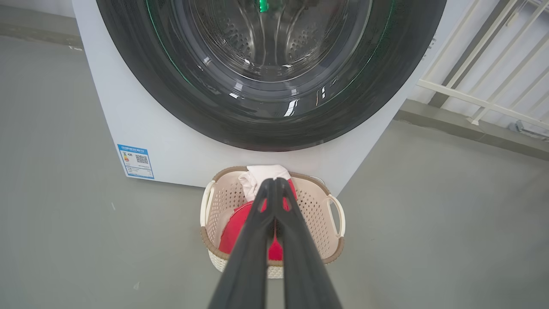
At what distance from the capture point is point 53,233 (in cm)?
43.8

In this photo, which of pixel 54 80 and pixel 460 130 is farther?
pixel 460 130

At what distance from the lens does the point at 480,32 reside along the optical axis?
45.11 inches

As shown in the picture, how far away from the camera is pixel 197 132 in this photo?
460 mm

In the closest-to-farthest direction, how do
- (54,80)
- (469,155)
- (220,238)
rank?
(220,238) → (54,80) → (469,155)

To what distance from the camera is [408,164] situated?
3.141 feet

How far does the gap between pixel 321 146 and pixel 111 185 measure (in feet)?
1.863

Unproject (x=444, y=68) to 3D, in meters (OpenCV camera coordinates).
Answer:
(1.110, -0.527, 1.305)

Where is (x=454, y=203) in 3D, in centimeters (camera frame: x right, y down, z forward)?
(74.2, 22.0, 82.3)

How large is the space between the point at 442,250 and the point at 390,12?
0.721m

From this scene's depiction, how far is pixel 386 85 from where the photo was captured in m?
0.354

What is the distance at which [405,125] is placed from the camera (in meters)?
1.265

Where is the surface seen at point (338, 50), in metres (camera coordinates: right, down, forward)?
(0.115, -0.174, 0.362)

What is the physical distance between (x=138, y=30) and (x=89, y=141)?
52.7cm

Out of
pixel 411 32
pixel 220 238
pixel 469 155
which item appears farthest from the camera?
pixel 469 155

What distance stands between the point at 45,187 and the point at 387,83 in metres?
0.823

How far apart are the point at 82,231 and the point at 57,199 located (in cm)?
12.4

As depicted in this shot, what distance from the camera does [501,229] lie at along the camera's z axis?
769 mm

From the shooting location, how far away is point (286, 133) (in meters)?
0.420

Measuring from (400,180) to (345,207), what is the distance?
0.345m

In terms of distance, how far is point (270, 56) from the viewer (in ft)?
1.304

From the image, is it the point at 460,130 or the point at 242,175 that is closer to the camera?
the point at 242,175

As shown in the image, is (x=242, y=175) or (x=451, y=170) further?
(x=451, y=170)
